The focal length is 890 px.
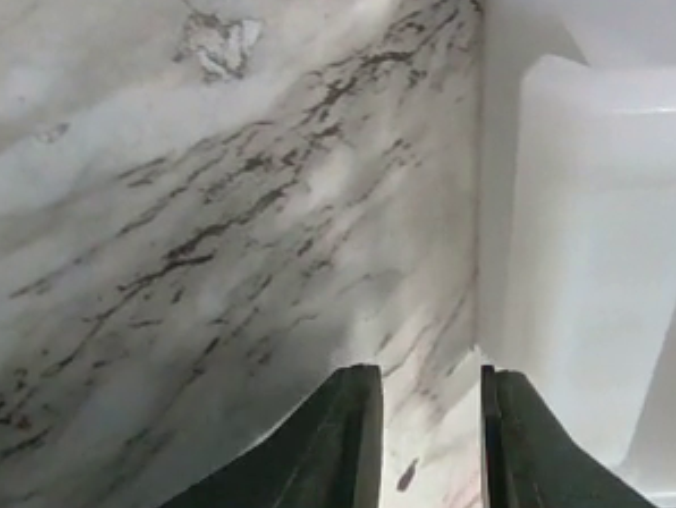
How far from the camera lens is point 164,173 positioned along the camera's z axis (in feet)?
0.334

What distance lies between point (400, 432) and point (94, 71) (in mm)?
128

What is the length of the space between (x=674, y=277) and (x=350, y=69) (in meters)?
0.058

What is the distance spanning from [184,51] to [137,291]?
2.9 cm

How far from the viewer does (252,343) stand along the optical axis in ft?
0.433

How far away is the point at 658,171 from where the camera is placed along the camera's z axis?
0.356ft

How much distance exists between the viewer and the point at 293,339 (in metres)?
0.141

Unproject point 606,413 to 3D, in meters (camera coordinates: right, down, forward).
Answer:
(0.049, 0.029, 0.158)

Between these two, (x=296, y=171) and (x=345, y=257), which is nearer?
(x=296, y=171)

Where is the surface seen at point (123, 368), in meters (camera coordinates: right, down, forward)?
(-0.026, 0.014, 0.112)

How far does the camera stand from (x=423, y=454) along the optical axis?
21.7 cm

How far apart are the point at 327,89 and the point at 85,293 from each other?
40 millimetres

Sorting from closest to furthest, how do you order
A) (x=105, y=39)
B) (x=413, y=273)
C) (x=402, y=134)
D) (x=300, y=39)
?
(x=105, y=39) < (x=300, y=39) < (x=402, y=134) < (x=413, y=273)

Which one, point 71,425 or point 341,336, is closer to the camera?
point 71,425

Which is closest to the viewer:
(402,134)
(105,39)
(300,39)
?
(105,39)

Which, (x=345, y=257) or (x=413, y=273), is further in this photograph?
(x=413, y=273)

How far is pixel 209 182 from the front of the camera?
0.108m

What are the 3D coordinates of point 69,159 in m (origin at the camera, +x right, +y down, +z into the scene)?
(-0.026, -0.009, 0.091)

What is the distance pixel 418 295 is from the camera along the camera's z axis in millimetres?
170

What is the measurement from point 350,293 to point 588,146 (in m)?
0.055

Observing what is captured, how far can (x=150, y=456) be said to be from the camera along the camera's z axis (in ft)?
0.411

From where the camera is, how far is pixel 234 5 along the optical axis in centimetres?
9.8
